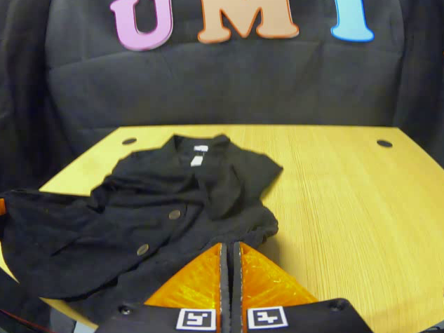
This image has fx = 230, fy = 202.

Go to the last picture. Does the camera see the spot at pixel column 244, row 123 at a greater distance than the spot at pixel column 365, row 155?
yes
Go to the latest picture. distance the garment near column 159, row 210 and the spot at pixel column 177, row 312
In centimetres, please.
~31.5cm
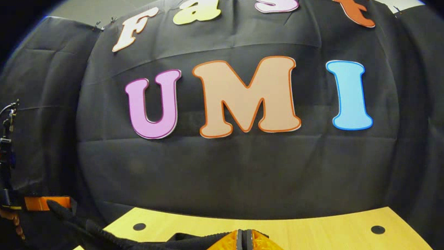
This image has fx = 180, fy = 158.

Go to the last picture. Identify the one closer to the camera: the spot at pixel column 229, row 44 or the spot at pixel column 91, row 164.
the spot at pixel column 229, row 44
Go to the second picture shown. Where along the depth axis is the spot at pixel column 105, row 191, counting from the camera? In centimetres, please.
~75.4cm
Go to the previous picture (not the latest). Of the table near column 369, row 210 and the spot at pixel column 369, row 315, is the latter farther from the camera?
no
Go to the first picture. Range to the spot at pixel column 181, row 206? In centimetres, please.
~37.1cm
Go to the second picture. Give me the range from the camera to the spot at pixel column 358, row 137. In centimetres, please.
~50.6cm
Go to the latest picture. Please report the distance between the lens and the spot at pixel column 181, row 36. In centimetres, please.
~67.0cm
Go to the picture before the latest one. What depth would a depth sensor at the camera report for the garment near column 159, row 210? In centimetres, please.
~36.9cm
